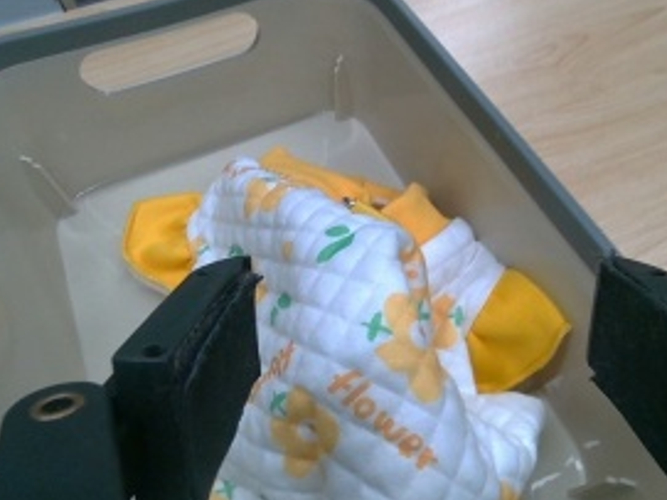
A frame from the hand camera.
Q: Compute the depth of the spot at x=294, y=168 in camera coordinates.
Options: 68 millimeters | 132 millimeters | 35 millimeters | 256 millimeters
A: 256 millimeters
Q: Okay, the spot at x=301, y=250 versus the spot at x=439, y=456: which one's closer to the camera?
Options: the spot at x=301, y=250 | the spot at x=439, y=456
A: the spot at x=439, y=456
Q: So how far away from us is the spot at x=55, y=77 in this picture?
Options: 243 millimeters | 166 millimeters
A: 243 millimeters
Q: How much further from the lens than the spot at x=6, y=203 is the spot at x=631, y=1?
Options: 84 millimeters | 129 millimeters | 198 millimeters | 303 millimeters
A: 129 millimeters
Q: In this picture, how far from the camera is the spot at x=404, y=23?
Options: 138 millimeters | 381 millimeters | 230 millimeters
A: 230 millimeters
